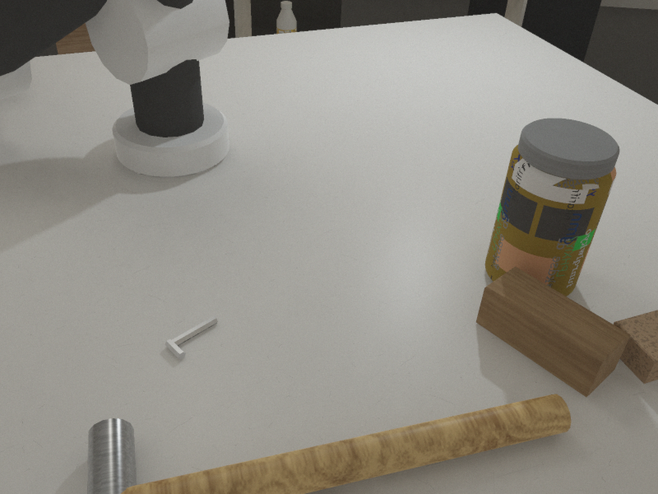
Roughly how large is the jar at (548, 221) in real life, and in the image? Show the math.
Real span ≈ 12.4 cm
Opposite edges: (535, 278), (574, 120)
Span in the image = √((574 - 535)² + (278 - 120)²) = 163 px
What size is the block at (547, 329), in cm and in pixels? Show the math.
Real span ≈ 10.5 cm
Opposite edges: (483, 291), (614, 369)
Span in the image = √((614 - 483)² + (369 - 291)²) = 152 px
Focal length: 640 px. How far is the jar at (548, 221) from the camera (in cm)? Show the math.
Depth = focal length · real span / span in the image = 640 · 12.4 / 163 = 48.7 cm
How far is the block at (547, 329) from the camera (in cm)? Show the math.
Depth = focal length · real span / span in the image = 640 · 10.5 / 152 = 44.2 cm
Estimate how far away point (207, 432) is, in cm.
41.2
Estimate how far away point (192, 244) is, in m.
0.566
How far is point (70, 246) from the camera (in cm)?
55.7
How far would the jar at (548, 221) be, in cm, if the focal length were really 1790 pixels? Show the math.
Depth = focal length · real span / span in the image = 1790 · 12.4 / 163 = 136.2 cm
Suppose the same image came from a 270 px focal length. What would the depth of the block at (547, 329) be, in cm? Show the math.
Depth = focal length · real span / span in the image = 270 · 10.5 / 152 = 18.7 cm
